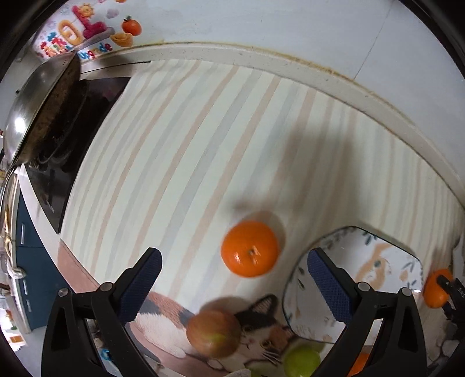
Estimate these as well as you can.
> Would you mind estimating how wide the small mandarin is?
0.063 meters.
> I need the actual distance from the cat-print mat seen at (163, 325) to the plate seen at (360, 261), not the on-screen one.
0.315 meters.
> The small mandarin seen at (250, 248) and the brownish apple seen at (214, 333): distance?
0.109 meters.
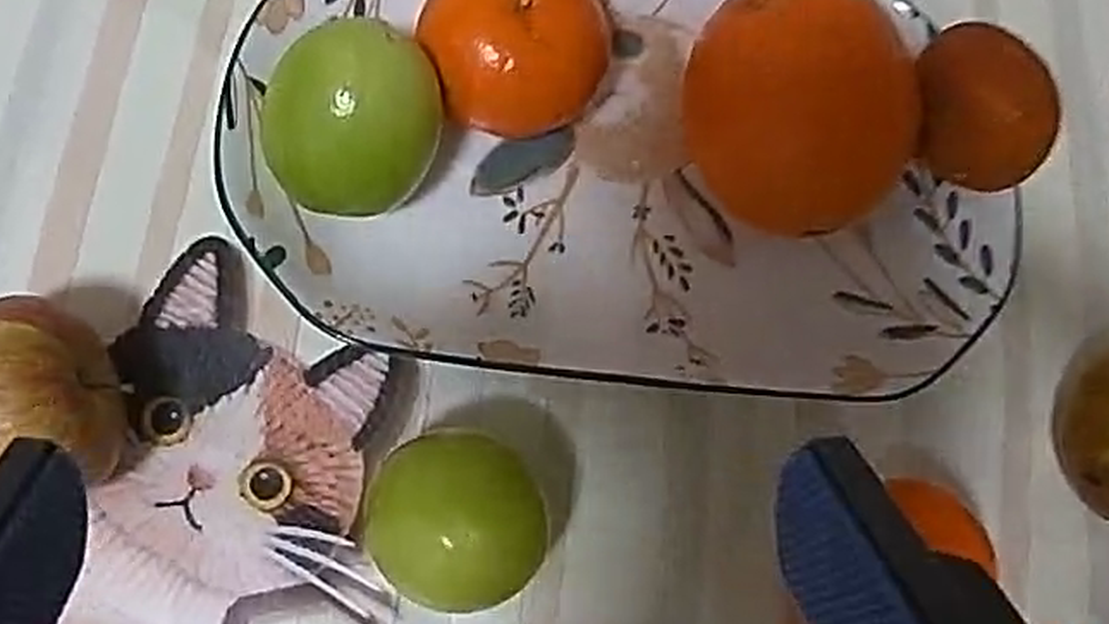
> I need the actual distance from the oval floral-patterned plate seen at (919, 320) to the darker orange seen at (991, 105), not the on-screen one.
0.079 meters.
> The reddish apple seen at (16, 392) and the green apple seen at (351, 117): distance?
0.126 meters.
